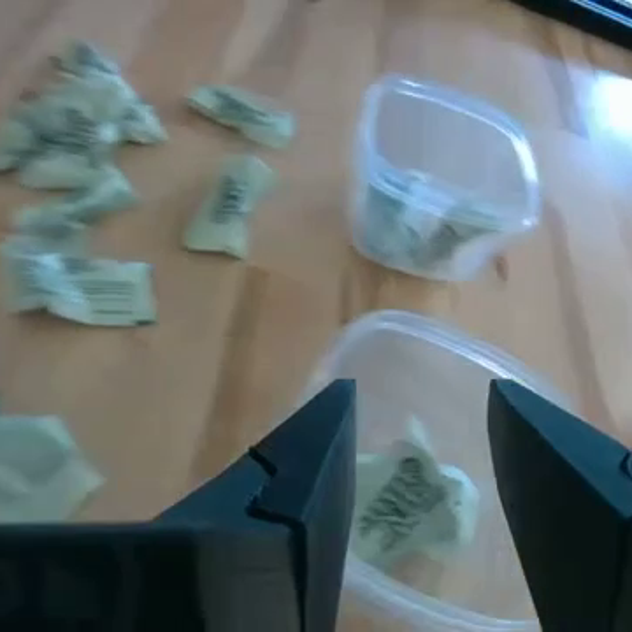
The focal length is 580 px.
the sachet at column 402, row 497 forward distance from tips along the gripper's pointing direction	6.0 cm
